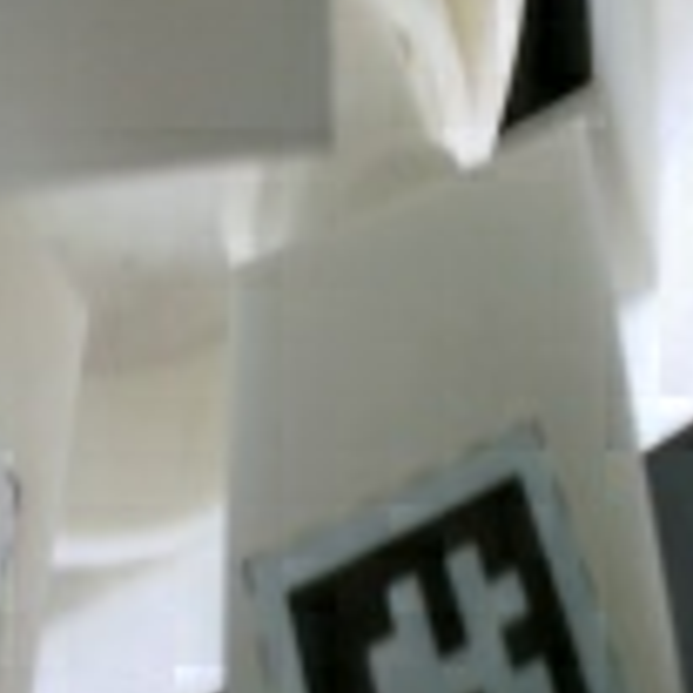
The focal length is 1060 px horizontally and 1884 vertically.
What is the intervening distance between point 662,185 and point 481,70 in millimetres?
33

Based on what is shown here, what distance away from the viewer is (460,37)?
0.134 metres

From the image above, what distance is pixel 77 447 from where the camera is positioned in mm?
161

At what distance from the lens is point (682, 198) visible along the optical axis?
15.0 cm

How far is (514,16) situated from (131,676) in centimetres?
8.3

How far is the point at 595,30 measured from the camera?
167mm

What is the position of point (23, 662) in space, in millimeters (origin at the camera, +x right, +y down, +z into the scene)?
(-36, 20, 119)

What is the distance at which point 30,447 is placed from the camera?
127 millimetres

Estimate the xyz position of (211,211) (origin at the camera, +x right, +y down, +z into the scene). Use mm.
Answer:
(-20, -11, 161)

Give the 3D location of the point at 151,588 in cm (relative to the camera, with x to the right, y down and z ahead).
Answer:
(-2.9, 2.0, 15.9)

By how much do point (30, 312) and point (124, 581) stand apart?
3.5cm

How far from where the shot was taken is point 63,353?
13.5cm

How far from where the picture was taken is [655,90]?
14.2 centimetres

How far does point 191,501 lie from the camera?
159mm

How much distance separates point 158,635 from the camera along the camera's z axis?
6.44 inches

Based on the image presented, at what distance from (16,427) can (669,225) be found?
0.090 meters
